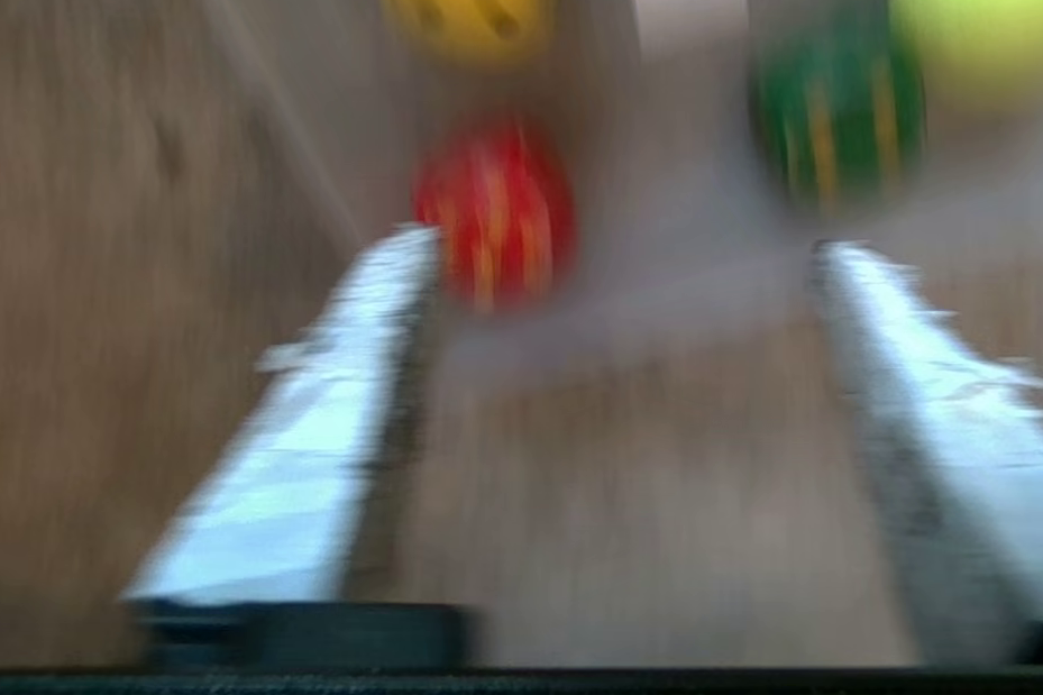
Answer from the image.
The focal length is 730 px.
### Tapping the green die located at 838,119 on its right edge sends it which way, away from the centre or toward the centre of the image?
toward the centre

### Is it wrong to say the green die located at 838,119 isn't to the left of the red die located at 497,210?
no

